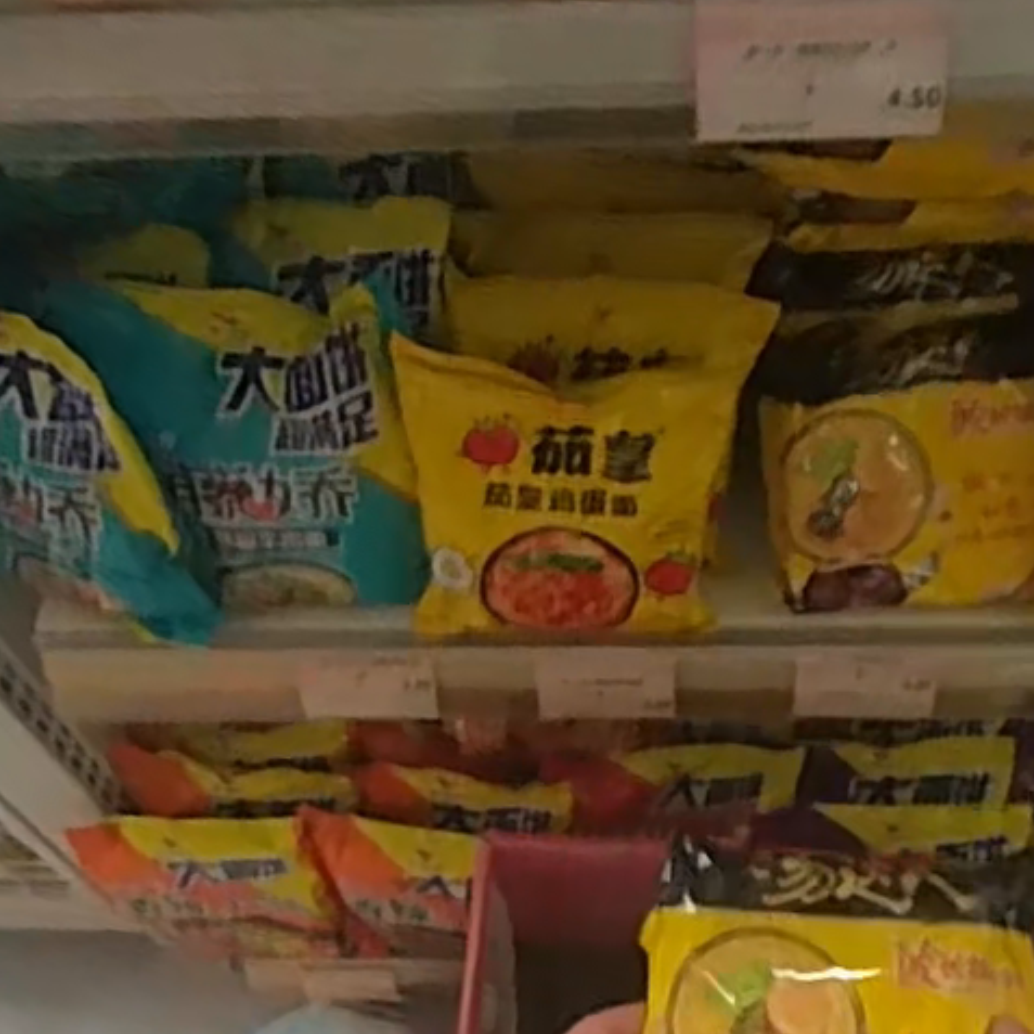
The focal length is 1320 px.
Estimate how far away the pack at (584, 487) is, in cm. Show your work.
Edges: (396, 391), (739, 391)
Real size ≈ 15.5 cm
Apparent size = 739 - 396 = 343 px
Distance = focal length × real size / apparent size = 1320 × 15.5 / 343 = 59.7 cm
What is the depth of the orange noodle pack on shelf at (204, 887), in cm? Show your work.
Edges: (88, 882), (331, 885)
Real size ≈ 16.1 cm
Apparent size = √((331 - 88)² + (885 - 882)²) = 243 px
Distance = focal length × real size / apparent size = 1320 × 16.1 / 243 = 87.5 cm
